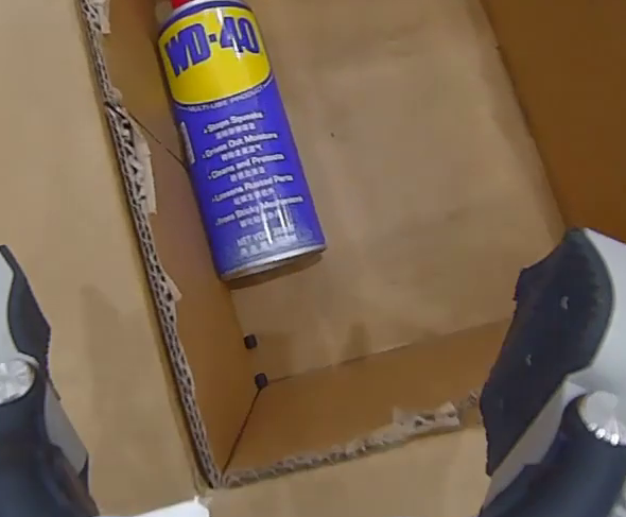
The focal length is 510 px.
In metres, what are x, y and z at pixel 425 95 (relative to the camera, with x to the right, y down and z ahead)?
(0.075, -0.110, 0.340)

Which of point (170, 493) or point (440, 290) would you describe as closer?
point (170, 493)

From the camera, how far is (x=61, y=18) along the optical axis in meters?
0.181

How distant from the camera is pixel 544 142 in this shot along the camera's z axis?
0.326 m

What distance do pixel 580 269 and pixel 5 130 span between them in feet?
0.621

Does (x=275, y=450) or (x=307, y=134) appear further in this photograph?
(x=307, y=134)

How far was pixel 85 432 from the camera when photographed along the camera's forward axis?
17.3 cm

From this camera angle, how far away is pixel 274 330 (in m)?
0.333

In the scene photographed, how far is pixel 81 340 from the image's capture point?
0.571ft

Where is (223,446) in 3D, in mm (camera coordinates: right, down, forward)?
(-36, 74, 199)

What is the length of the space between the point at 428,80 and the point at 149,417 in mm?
277

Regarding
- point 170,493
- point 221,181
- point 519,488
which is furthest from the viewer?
point 221,181

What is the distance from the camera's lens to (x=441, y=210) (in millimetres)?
336

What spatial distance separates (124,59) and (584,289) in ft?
0.694

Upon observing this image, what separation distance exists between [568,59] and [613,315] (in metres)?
0.247

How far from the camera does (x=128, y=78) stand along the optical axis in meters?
0.219

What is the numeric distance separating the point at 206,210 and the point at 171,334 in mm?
116

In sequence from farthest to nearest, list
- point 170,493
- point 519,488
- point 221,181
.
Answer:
point 221,181
point 170,493
point 519,488

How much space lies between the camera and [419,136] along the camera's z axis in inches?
13.33

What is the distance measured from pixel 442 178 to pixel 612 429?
277 millimetres

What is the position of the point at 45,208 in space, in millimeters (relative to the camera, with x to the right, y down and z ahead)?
(-98, -17, 176)

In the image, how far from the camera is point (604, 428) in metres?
0.074

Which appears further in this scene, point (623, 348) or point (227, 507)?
point (227, 507)
